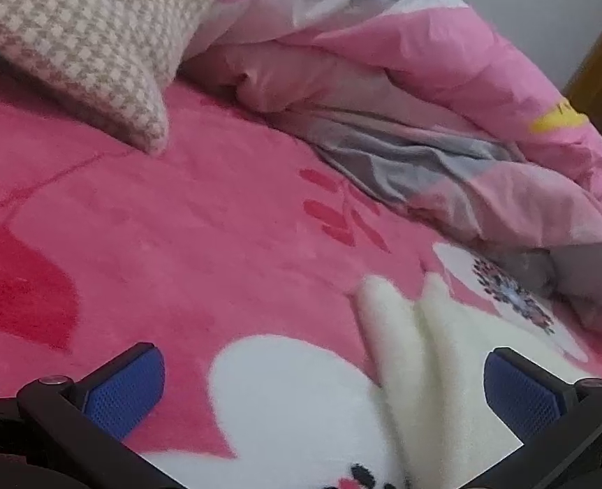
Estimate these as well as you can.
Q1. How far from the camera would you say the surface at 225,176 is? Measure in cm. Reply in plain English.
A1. In camera coordinates, the surface at 225,176 has a depth of 38.1 centimeters.

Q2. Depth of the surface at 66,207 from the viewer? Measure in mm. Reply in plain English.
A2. The surface at 66,207 is at a depth of 210 millimeters.

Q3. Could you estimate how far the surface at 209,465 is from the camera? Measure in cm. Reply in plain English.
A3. The surface at 209,465 appears at a camera distance of 14.5 centimeters.

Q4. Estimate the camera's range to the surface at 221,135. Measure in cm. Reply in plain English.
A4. The range from the camera to the surface at 221,135 is 46.3 centimeters.

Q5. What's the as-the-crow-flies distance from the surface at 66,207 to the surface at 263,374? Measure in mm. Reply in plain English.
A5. The surface at 263,374 lies at a distance from the surface at 66,207 of about 109 millimeters.

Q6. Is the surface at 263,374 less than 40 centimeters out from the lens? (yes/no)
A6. yes

